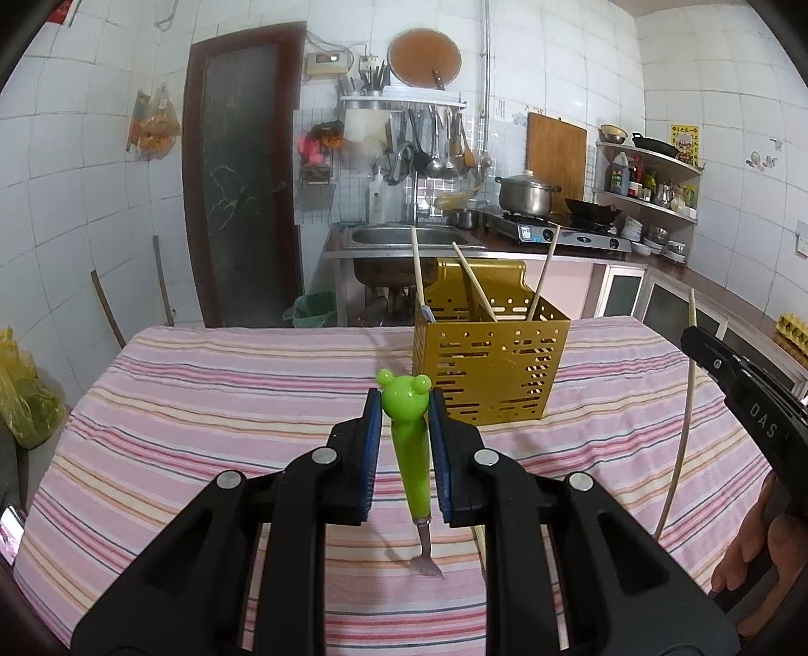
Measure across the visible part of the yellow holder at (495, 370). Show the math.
Physical size: about 18.3 cm
Edge pixels: (484, 425), (497, 260)
Size in pixels = sqrt((497 - 484)^2 + (425 - 260)^2) = 166 px
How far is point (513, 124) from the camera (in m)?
1.350
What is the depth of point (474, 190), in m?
1.463
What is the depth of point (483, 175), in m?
1.426
